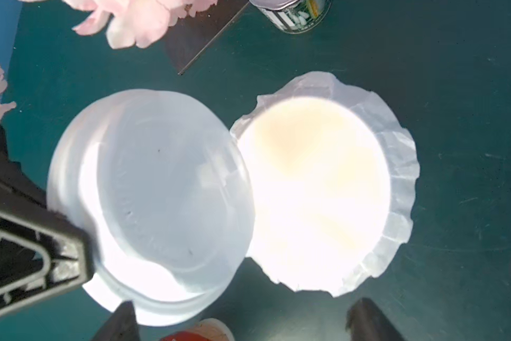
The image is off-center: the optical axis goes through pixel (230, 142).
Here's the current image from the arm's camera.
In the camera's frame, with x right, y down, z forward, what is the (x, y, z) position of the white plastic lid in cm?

[-2.6, 2.3, 12.7]

